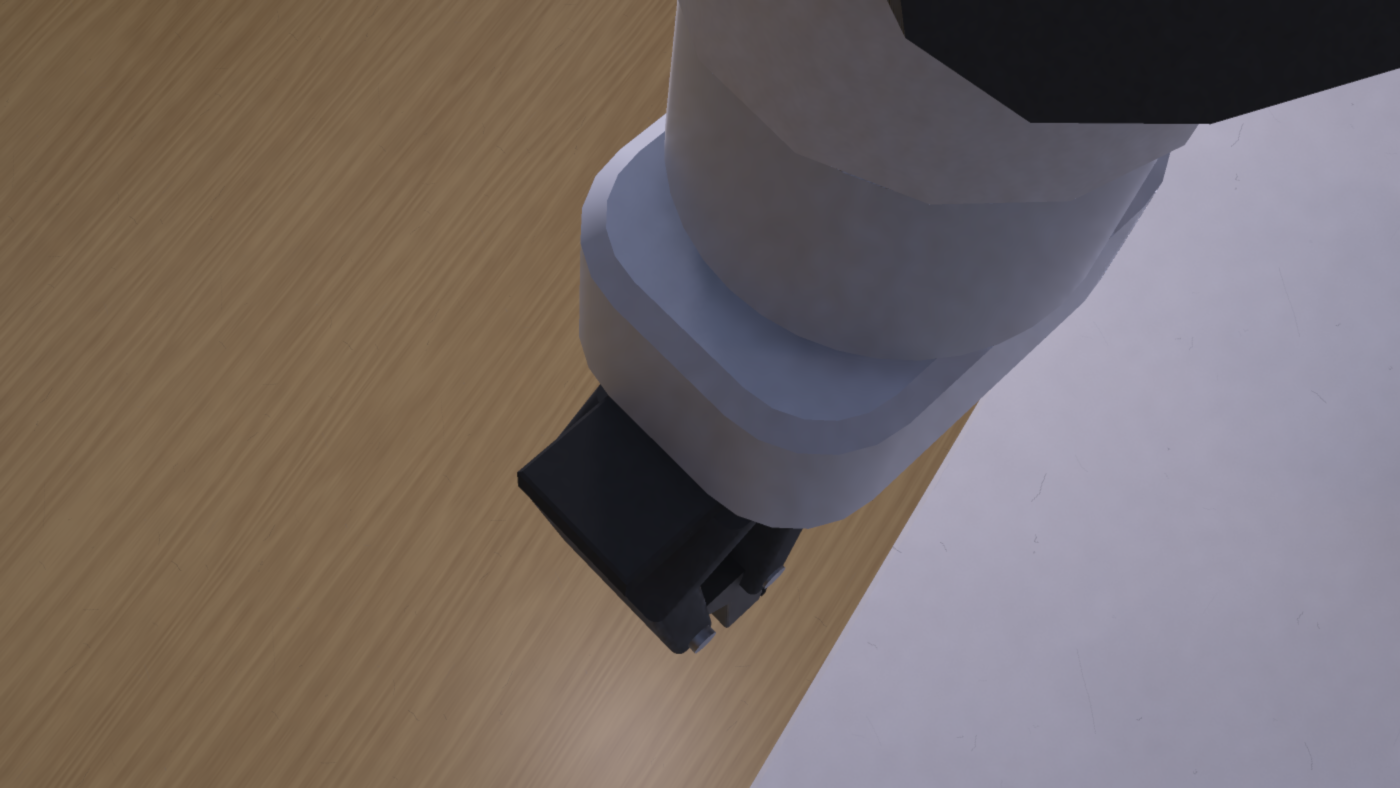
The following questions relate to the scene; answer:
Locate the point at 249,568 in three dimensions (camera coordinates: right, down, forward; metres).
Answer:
(-0.326, 0.126, 1.231)

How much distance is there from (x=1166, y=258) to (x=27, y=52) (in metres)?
1.097

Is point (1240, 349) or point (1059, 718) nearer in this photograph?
point (1059, 718)

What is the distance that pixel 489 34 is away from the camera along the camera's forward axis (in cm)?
142.9

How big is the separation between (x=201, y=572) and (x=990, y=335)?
112.4 centimetres

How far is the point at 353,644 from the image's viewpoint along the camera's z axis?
1.209 meters

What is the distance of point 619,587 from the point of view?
21.3 centimetres

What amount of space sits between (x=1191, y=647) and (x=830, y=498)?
40.0cm

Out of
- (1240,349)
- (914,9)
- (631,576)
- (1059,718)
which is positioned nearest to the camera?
(914,9)

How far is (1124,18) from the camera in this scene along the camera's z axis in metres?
0.098

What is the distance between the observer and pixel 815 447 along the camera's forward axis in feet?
0.613

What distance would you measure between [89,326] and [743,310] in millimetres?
1216

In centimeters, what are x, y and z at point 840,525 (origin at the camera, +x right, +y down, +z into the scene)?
(10.4, 9.7, 125.5)

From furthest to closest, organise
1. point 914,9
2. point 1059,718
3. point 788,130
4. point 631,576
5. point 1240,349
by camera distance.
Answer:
1. point 1240,349
2. point 1059,718
3. point 631,576
4. point 788,130
5. point 914,9

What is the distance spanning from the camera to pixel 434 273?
1.334 m

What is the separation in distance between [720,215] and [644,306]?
0.70 inches

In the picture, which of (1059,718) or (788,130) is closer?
(788,130)

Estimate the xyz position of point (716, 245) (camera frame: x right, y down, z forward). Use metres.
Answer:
(0.002, -0.016, 0.183)

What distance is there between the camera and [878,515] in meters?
1.259

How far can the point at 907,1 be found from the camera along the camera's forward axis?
88 millimetres

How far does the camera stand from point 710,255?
18.6 centimetres

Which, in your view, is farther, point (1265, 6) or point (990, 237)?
point (990, 237)

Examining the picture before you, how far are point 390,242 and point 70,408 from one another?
27.2 centimetres
